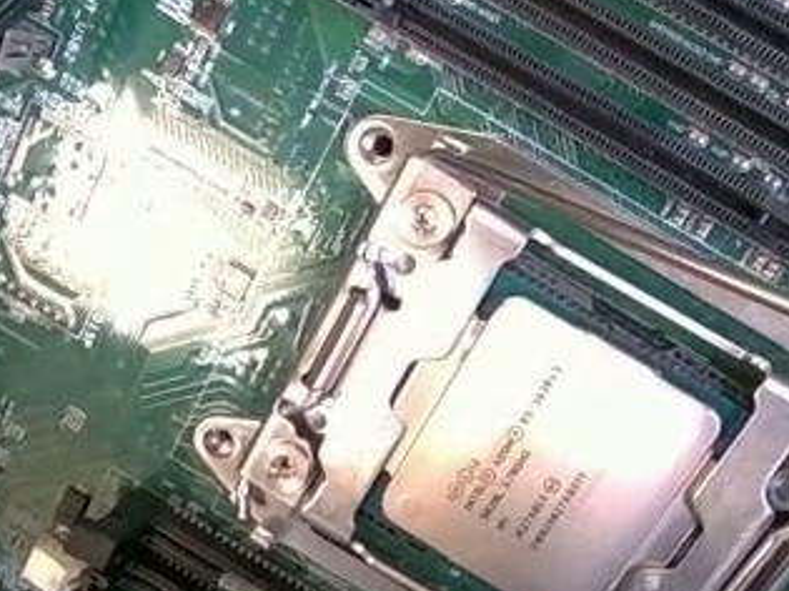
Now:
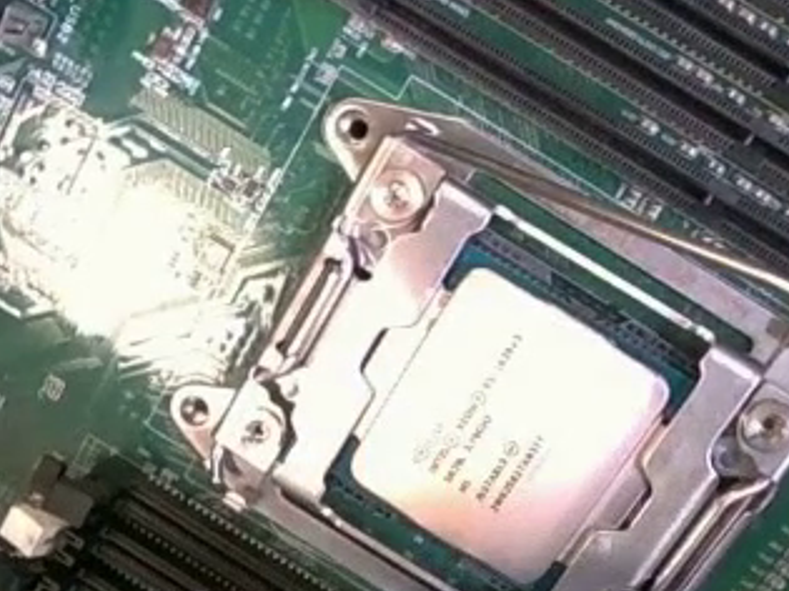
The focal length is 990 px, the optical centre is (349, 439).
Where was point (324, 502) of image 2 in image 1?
[355, 537]
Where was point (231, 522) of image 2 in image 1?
[260, 555]
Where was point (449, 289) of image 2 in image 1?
[483, 318]
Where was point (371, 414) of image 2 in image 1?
[403, 448]
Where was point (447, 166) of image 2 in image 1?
[477, 188]
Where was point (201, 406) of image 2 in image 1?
[226, 438]
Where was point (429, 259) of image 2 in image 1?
[461, 286]
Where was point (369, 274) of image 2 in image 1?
[397, 302]
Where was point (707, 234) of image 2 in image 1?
[762, 253]
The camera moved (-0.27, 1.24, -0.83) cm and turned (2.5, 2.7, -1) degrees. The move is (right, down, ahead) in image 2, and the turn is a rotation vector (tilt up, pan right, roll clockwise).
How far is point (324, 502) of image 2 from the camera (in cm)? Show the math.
Same point in image 1: (355, 537)
Lens distortion: small
Corrected for the turn = (355, 537) rotated by (-2.5, -2.7, 1) degrees = (306, 581)
Shift in y = 581 - 502 = 79 px
Pixels from centre = 581 - 439 = 142 px
Depth = (focal length × move down - pixels from centre × move ahead) / shift = (990 × 1.24 - 142 × (-0.83)) / 79 = (1227.6 - (-117.86)) / 79 = 1345.46 / 79 = 17.0 cm
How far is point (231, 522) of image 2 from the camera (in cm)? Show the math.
Same point in image 1: (260, 555)
Lens distortion: small
Corrected for the turn = (260, 555) rotated by (-2.5, -2.7, 1) degrees = (210, 598)
Shift in y = 598 - 522 = 76 px
Pixels from centre = 598 - 439 = 159 px
Depth = (focal length × move down - pixels from centre × move ahead) / shift = (990 × 1.24 - 159 × (-0.83)) / 76 = (1227.6 - (-131.97)) / 76 = 1359.57 / 76 = 17.9 cm
